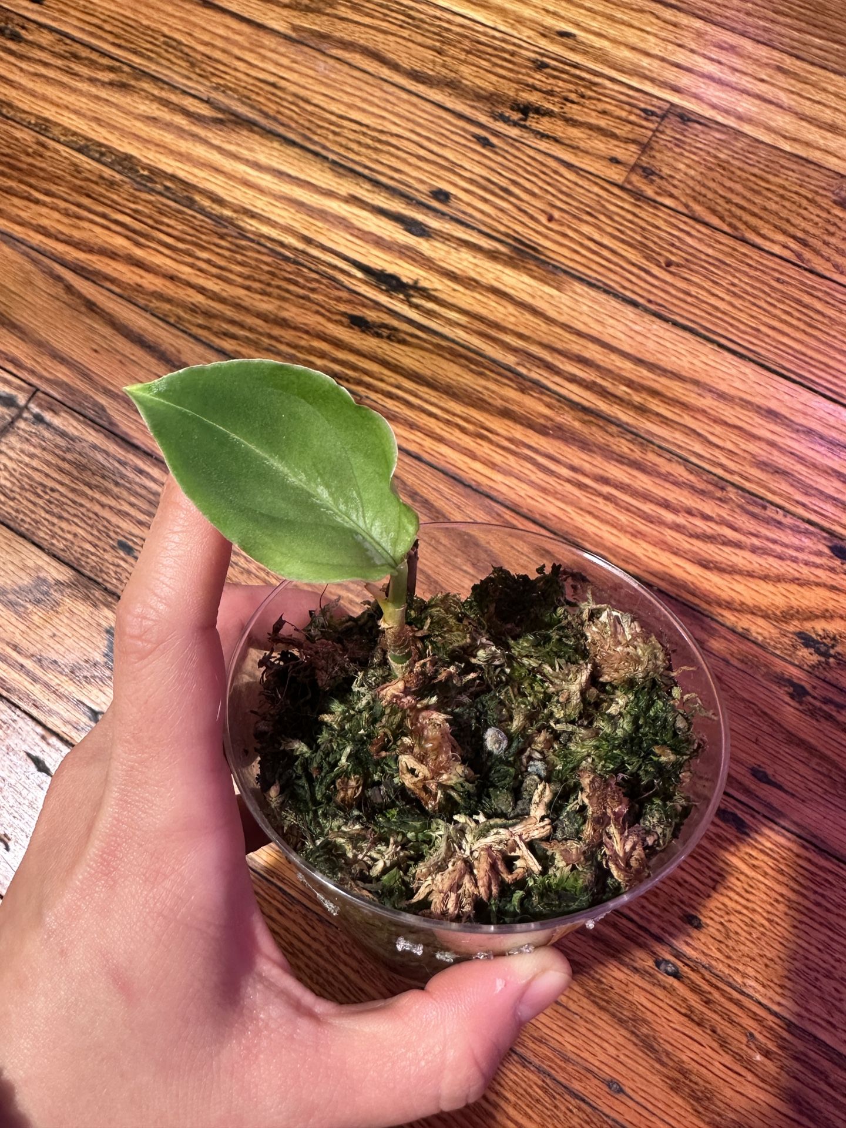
Prompt: the green leaf, width
a) 3.3 cm
b) 5.0 cm
Response: a) 3.3 cm

Prompt: How wide is the plant stem at [397, 620], so I know how far to open the claw, in cm?
Response: 0.4 cm.

Prompt: Does a 20 cm opening suffice to grasp the pot rim across its width?
a) No
b) Yes
Response: b) Yes

